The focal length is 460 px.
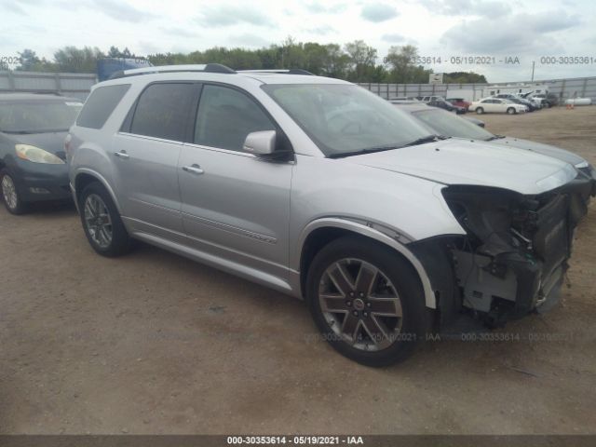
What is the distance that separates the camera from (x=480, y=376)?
2809mm

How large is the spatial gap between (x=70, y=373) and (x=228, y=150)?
184 cm

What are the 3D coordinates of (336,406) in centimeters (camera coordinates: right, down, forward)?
(22, 103, 257)

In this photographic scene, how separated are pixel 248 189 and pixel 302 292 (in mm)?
818

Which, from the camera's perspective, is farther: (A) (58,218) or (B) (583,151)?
(B) (583,151)

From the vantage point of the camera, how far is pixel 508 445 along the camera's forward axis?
227 cm

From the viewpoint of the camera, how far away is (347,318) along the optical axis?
2939mm

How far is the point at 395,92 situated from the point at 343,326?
49639mm

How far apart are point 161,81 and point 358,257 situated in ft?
8.44

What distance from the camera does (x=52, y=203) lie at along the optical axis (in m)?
6.93

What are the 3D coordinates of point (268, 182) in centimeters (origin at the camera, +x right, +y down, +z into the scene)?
(-20, -28, 311)

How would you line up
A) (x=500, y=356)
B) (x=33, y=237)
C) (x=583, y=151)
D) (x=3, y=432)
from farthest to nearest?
(x=583, y=151)
(x=33, y=237)
(x=500, y=356)
(x=3, y=432)

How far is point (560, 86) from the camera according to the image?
54156mm

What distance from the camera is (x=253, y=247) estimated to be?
3.31 m

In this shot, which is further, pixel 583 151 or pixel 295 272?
pixel 583 151

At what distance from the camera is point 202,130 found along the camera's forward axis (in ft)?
11.9

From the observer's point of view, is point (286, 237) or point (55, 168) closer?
point (286, 237)

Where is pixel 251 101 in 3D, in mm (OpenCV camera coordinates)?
(-338, -898, 3346)

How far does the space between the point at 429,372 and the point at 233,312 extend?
1.59 m

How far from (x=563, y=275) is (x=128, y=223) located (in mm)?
3740

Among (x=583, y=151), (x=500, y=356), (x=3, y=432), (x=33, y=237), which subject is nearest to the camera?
(x=3, y=432)

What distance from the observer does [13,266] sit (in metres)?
4.74

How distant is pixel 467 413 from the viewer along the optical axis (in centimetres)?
249
